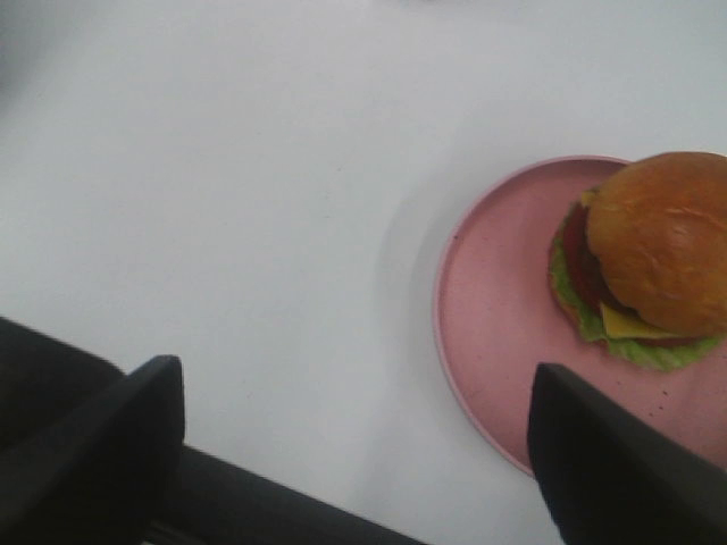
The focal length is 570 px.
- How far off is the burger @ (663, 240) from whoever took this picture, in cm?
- Estimated at 26.9 cm.
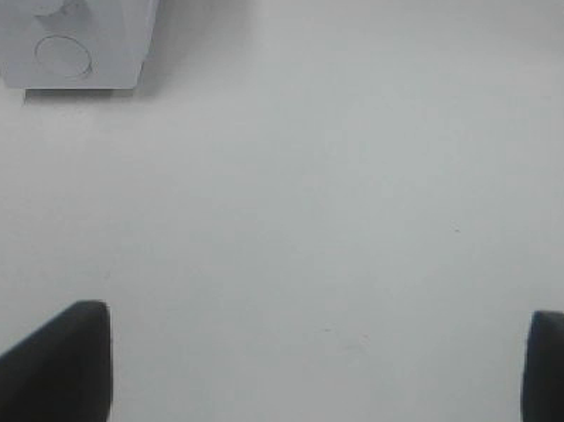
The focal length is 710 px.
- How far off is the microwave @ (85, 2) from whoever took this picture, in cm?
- Estimated at 45.1 cm.
